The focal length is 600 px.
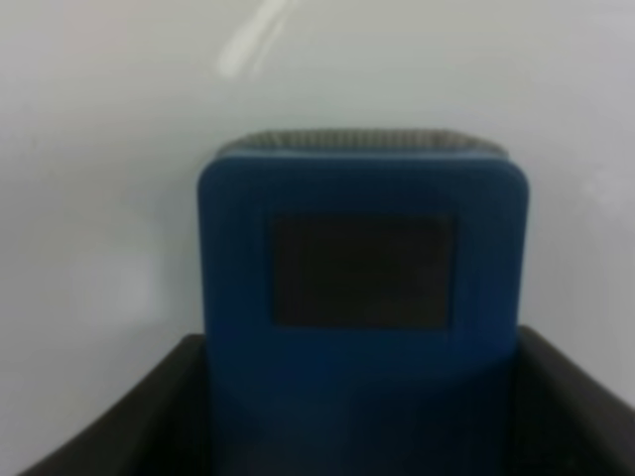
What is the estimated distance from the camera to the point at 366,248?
0.323 ft

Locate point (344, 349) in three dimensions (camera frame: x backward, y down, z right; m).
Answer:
(-0.102, 0.019, 0.005)

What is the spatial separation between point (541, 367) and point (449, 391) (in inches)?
0.61

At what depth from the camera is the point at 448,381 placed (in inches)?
4.02

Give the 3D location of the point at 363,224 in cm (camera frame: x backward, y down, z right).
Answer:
(-9.8, -0.2, 0.8)

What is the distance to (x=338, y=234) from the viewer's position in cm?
9.8

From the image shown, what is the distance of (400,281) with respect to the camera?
3.90 inches

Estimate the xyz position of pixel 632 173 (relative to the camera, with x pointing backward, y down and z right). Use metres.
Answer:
(-0.124, -0.013, 0.064)

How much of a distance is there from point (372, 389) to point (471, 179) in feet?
0.127

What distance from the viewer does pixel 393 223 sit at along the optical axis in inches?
3.84

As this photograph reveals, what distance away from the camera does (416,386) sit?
0.102 metres

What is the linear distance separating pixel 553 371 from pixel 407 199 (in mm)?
35

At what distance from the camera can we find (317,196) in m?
0.097

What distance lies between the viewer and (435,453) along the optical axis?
0.104m

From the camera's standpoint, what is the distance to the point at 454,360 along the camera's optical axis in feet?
0.333
